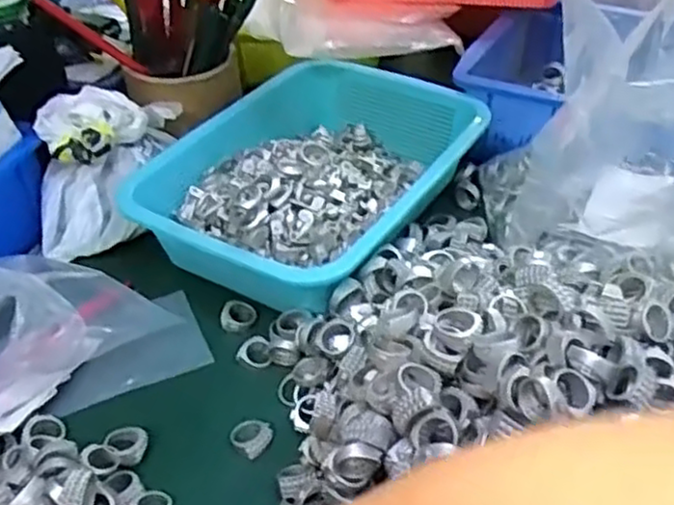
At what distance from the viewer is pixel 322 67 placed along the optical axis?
2.093 ft

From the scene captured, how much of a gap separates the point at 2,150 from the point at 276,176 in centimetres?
21.1

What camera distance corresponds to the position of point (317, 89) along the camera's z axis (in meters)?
0.646

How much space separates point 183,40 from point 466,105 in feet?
0.799

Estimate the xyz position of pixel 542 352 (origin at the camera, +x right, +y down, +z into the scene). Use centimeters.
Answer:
(10.0, 4.9, 35.5)

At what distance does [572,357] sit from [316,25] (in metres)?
0.423

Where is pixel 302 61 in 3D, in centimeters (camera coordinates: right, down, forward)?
(-3.0, -16.5, 63.6)

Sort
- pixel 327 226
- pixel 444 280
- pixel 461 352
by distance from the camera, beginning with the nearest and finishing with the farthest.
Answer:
pixel 461 352 < pixel 444 280 < pixel 327 226

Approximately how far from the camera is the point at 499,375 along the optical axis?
0.343 metres

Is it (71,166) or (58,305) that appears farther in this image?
(71,166)

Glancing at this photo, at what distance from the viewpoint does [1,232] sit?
54.8cm

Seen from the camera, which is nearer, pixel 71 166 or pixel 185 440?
pixel 185 440

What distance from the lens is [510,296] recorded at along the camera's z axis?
1.301 ft

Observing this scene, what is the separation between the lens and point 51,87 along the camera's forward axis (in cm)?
56.3

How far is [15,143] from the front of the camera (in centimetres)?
55.5

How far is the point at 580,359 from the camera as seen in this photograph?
0.336 m

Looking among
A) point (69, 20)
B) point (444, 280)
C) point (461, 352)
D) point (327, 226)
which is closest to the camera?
point (461, 352)

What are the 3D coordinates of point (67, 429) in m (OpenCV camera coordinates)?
(-0.166, 0.109, 0.458)

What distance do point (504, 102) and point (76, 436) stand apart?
42.2cm

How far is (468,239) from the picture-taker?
20.75 inches

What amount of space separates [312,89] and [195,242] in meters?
0.224

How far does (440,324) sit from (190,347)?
199mm

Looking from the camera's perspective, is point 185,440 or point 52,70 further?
point 52,70
